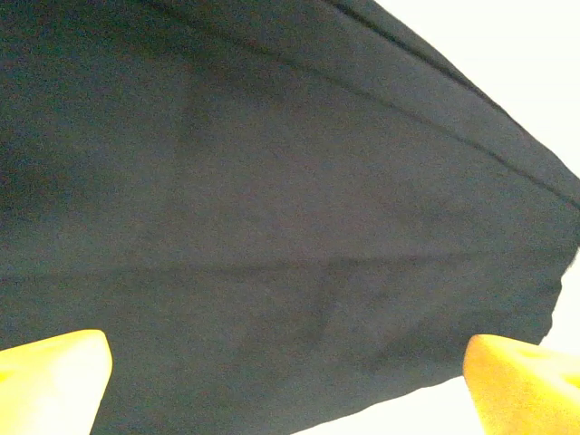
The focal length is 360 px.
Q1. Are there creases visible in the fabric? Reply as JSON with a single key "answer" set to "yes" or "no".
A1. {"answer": "yes"}

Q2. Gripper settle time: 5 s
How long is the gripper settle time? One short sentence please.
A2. The gripper settle time is 5 s.

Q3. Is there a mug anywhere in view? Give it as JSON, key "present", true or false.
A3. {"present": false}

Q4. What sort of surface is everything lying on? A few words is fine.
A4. a plain white surface

Q5. Kindly provide the distance between the black skirt at (x=271, y=198) and the point at (x=497, y=306). (in inches)
A5. 10.0 inches

Q6. 5 inches: is the black skirt at (x=271, y=198) farther than that from the camera? (yes/no)
A6. Yes

